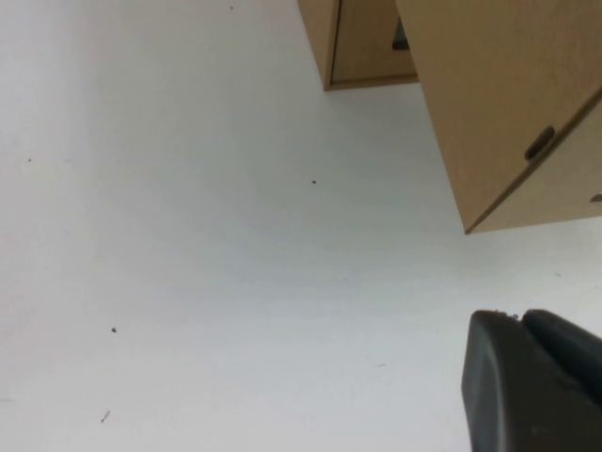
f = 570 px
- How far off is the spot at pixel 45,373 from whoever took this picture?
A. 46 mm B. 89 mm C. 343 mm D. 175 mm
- C
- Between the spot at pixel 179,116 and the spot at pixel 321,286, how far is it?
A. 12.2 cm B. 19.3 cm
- B
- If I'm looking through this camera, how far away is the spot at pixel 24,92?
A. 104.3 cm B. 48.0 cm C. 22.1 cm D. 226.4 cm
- B
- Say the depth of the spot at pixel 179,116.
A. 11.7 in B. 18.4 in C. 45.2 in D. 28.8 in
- B
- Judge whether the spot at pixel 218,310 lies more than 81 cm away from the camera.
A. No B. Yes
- A
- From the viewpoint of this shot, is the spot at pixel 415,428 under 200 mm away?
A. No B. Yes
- A
